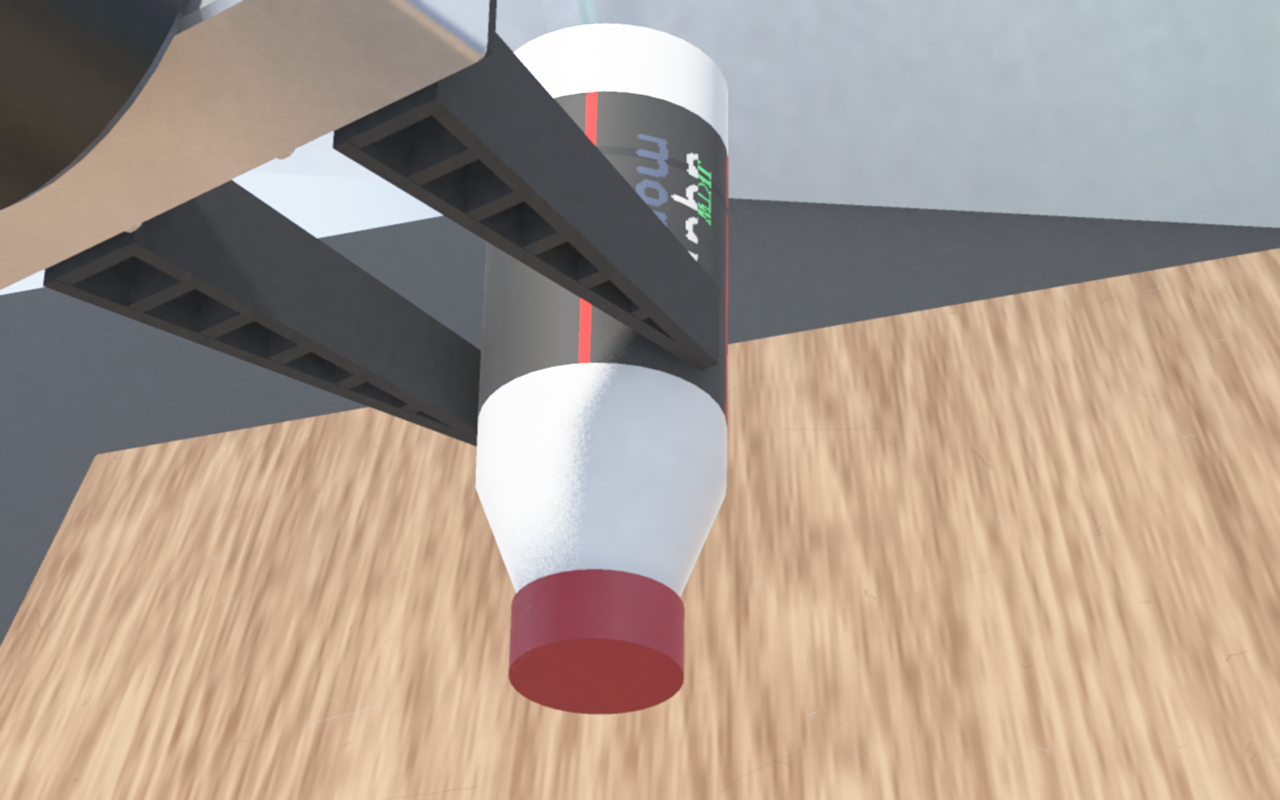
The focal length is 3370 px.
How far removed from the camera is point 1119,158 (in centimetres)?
417.3

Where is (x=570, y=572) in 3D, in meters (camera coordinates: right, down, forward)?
(-0.012, 0.029, 0.568)

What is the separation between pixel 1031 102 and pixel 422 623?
318.0cm

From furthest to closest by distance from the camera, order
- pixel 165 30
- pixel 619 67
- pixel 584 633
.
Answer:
pixel 619 67 → pixel 584 633 → pixel 165 30

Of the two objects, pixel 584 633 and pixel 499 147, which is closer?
pixel 499 147

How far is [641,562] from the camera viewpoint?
0.572 metres

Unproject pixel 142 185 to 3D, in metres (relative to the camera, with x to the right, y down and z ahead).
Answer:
(-0.078, -0.034, 0.527)

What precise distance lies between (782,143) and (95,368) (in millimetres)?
963

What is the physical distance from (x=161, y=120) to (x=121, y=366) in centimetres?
396.8

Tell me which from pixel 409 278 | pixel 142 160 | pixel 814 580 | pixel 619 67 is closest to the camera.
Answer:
pixel 142 160

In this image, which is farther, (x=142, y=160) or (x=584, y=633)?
(x=584, y=633)

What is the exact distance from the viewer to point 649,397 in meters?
0.578

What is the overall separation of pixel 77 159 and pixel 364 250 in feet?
13.971

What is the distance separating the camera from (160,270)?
565mm

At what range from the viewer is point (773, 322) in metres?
4.085

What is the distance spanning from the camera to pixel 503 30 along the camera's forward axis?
4.795 m

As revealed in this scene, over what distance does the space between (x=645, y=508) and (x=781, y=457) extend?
0.644 metres

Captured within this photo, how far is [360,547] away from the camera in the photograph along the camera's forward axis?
121.1 centimetres

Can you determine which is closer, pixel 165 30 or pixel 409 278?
pixel 165 30

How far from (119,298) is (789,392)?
72.7 cm

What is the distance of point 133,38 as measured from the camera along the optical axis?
48.3cm

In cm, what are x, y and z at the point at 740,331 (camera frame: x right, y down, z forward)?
(12.2, -8.3, 407.7)

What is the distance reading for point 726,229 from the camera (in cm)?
61.5
